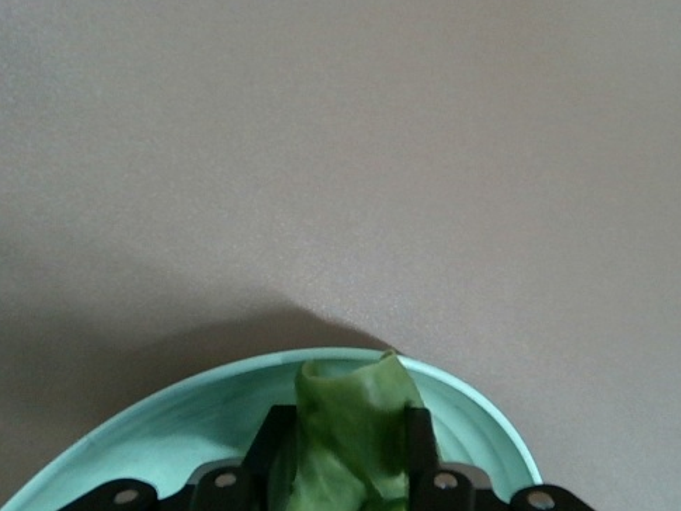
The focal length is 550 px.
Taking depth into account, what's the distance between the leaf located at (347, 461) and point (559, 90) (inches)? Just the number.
6.3
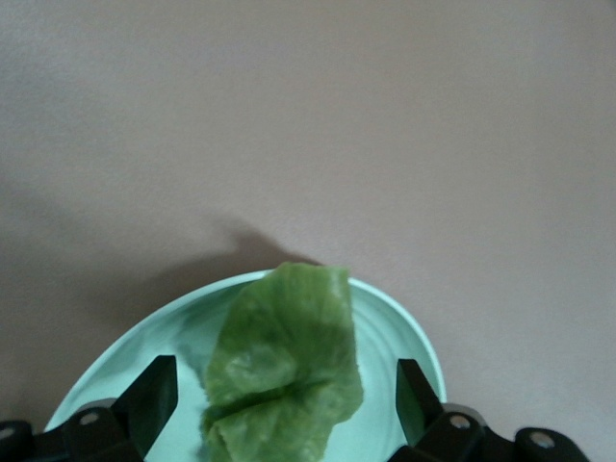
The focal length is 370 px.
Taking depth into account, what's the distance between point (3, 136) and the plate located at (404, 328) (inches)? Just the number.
7.6
